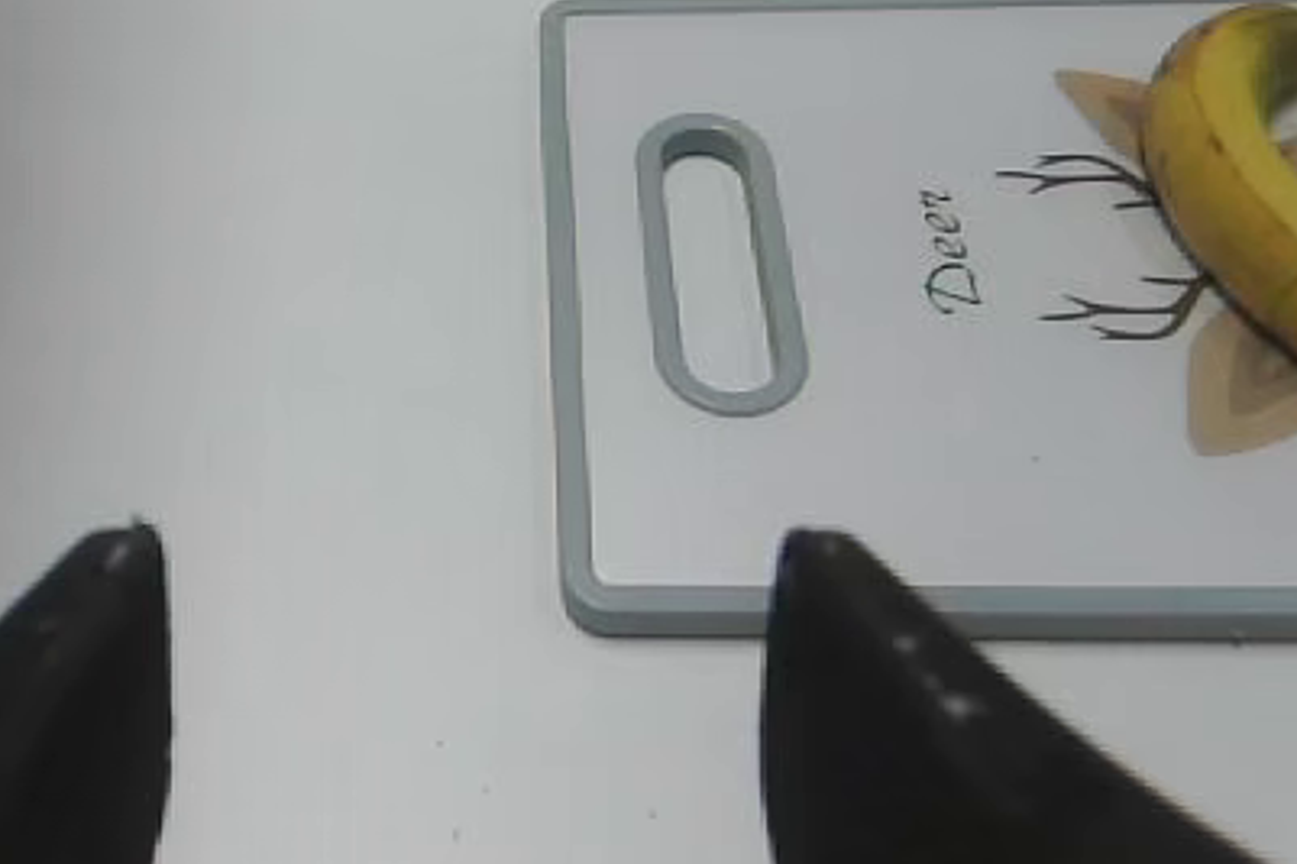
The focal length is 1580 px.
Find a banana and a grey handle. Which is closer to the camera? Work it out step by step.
Banana: pixel (1292, 266), depth: about 41.1 cm
Grey handle: pixel (680, 137), depth: about 48.7 cm
Depths: 41.1 < 48.7
Answer: banana
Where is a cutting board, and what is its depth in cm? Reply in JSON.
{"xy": [874, 292], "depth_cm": 44.4}
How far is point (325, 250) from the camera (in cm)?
47.0
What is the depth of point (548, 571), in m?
0.396
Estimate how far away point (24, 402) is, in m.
0.438
